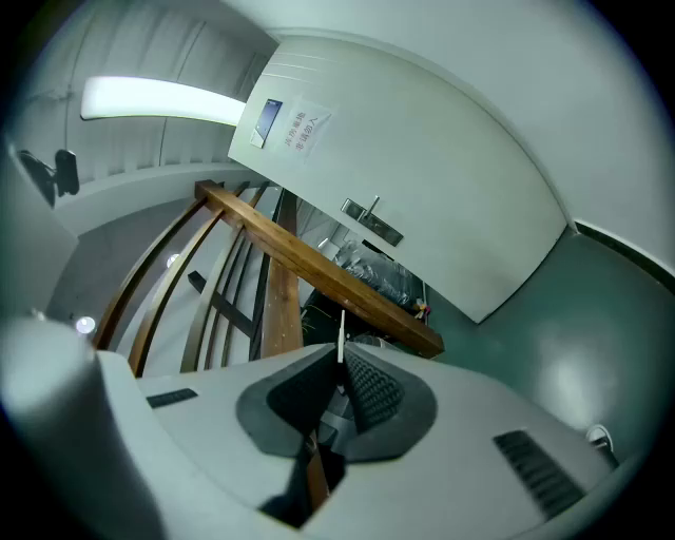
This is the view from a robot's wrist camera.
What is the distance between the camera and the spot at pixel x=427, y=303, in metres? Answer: 1.579 metres
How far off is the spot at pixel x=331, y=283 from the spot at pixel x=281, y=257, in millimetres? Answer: 387 millimetres
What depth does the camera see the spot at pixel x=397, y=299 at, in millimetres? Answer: 1555 millimetres
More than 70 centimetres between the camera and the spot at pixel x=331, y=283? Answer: Yes
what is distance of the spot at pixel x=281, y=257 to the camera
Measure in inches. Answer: 41.4 inches
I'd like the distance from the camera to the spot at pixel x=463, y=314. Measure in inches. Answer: 41.7 inches
